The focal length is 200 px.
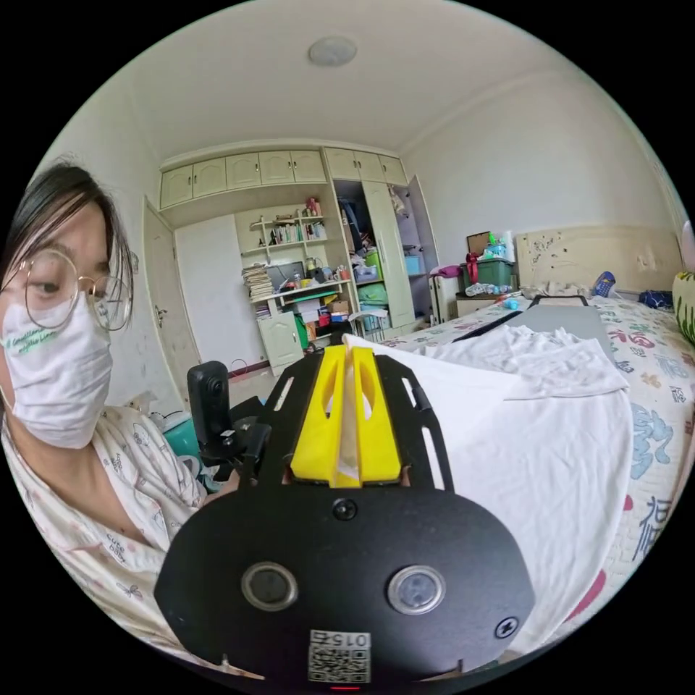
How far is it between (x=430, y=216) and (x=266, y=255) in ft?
9.78

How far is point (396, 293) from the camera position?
11.116ft

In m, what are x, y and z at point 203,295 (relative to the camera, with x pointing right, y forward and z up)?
(-2.437, 2.882, 0.943)

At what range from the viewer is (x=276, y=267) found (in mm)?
3030

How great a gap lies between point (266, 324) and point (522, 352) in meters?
2.75

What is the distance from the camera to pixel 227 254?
2.90m

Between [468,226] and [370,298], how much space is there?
6.616 ft

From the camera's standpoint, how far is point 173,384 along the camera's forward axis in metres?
1.82

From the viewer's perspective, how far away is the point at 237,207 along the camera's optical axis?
8.614 feet

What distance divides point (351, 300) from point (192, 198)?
9.656 feet

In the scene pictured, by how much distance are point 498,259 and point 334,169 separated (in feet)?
9.28

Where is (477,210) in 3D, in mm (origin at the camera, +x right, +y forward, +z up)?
(1963, 2263, 2123)

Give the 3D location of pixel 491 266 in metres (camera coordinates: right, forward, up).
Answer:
(1.826, 2.078, 1.072)

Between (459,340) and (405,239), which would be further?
(405,239)

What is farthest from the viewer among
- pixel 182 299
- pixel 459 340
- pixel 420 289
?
pixel 420 289

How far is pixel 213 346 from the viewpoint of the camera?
10.182ft

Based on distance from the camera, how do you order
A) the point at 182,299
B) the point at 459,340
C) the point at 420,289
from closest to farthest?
1. the point at 459,340
2. the point at 182,299
3. the point at 420,289

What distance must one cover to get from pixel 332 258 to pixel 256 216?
1.59m

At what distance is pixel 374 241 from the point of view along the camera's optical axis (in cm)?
316.6

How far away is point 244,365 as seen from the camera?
3398mm

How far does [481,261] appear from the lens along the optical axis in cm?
216.9

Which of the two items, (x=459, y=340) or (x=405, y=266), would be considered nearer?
(x=459, y=340)
